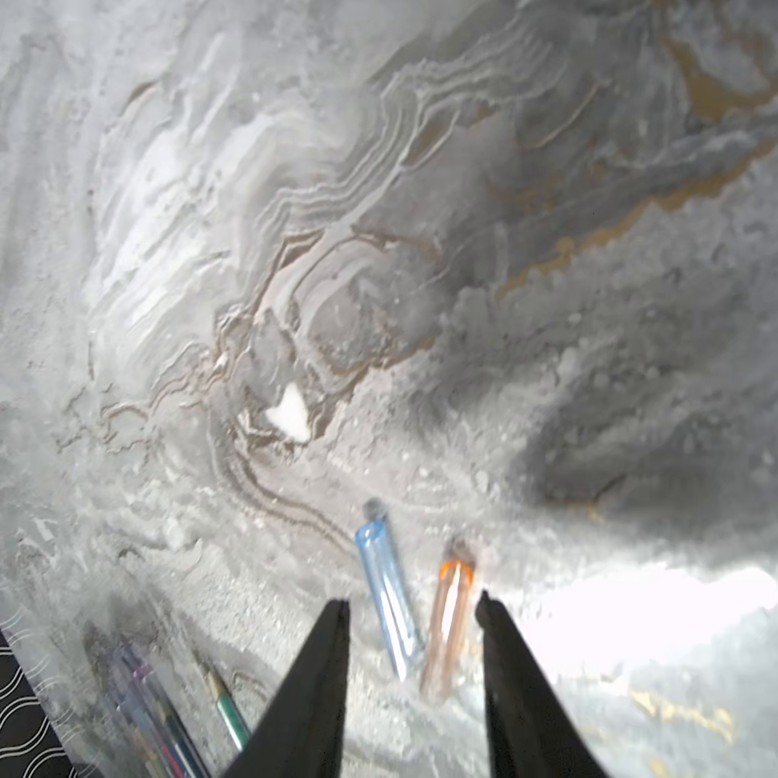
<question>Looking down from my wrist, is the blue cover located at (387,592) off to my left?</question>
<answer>Yes</answer>
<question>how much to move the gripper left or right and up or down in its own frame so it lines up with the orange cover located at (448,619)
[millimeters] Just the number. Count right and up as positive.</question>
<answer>[8, -34]</answer>
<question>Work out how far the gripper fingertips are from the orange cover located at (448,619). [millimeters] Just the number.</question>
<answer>44</answer>
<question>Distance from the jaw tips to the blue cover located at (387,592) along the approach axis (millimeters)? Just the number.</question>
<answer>34</answer>
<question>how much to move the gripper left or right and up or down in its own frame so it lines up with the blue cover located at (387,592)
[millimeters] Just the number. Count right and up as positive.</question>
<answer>[-12, -32]</answer>
